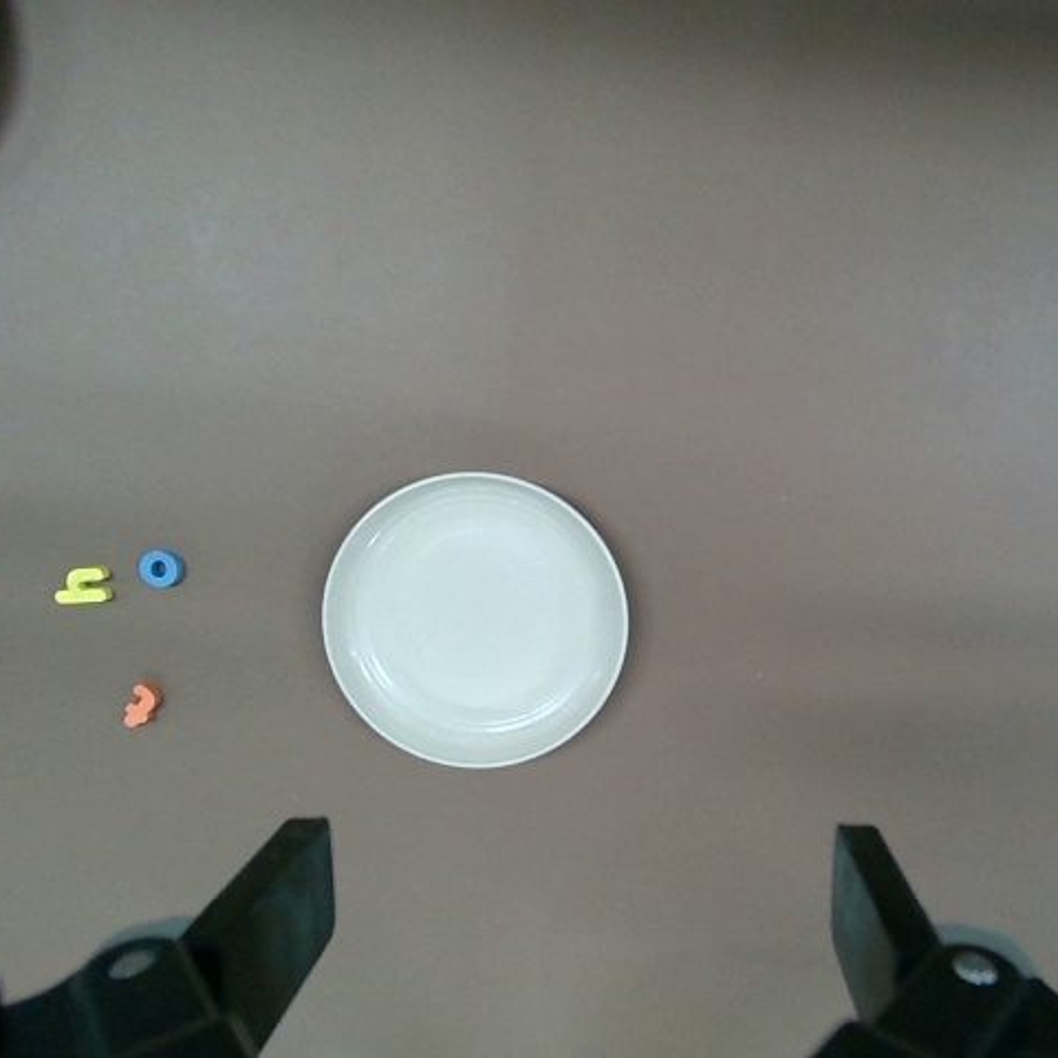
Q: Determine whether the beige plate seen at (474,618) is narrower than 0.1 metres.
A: no
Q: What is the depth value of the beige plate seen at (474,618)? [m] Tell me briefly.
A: Estimated at 0.574 metres.
